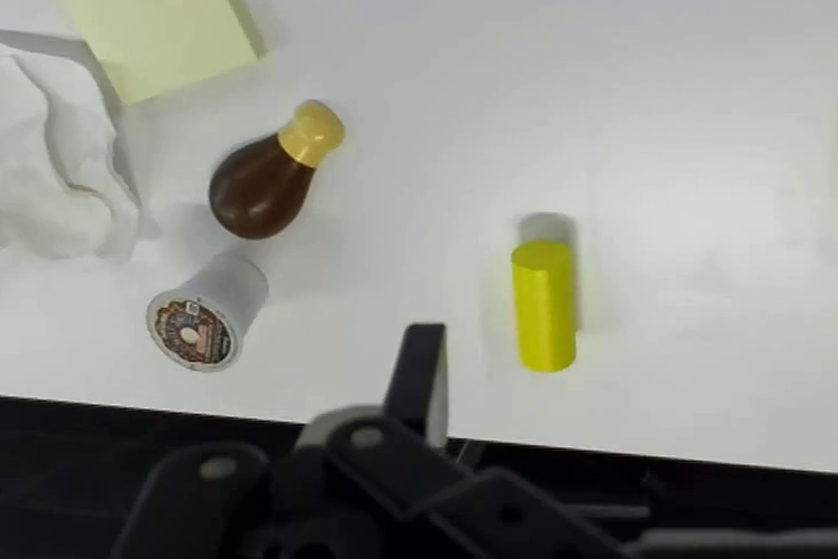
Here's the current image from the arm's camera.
Is the yellow cylinder narrow enough for the fingers, given they open to 4 cm? Write 1 for yes and 0 for no.
1

To bring the yellow cylinder to the coffee pod, is the motion to the right or to the left in the image?
Left

